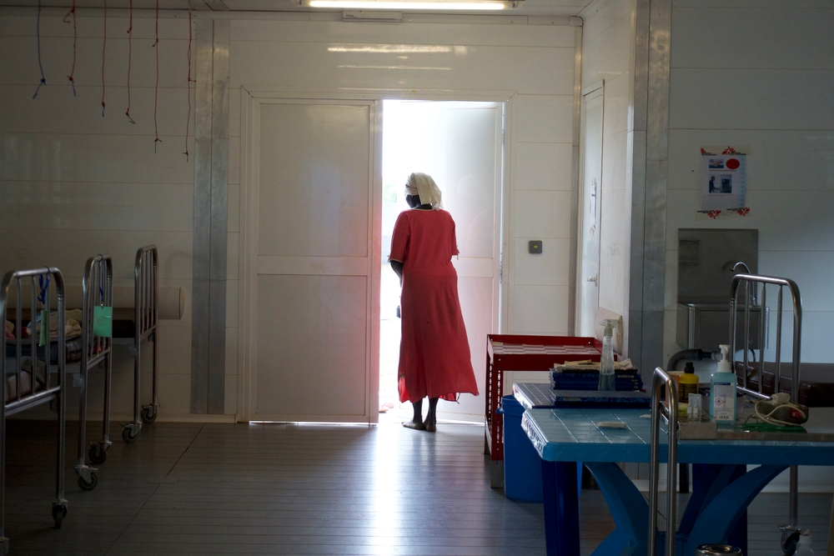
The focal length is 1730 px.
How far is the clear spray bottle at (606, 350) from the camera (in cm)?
631.7
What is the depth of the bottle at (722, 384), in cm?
561.3
